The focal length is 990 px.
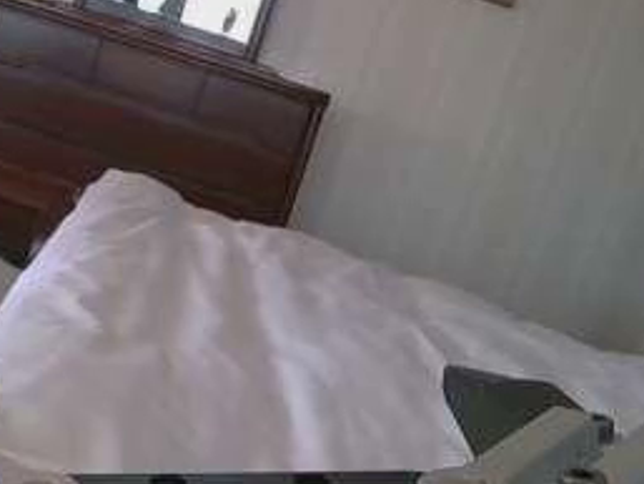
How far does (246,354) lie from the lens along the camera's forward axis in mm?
940

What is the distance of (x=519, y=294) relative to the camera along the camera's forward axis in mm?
3892

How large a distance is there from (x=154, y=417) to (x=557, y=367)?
0.89m

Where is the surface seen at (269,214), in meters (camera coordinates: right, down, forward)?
(-0.174, -0.090, 3.200)

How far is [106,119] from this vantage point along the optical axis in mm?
3048

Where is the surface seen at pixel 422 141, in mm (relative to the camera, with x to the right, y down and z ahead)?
(359, -374, 3728)

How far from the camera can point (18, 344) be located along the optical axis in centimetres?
71.3

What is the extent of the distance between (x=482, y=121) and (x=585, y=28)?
0.50 metres

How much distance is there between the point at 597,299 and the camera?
393.9 centimetres

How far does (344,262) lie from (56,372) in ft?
3.20

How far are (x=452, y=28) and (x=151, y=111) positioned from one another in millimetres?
1226

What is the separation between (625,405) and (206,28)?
246.1cm

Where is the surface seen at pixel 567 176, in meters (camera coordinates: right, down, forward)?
(0.894, -0.249, 3.834)

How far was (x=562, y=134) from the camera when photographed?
3.80 m

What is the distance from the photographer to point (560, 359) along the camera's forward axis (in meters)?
1.54

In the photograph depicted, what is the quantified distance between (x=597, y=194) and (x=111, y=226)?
2915 mm

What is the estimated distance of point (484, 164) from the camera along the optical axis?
3.78 meters

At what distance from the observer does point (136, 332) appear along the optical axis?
857mm
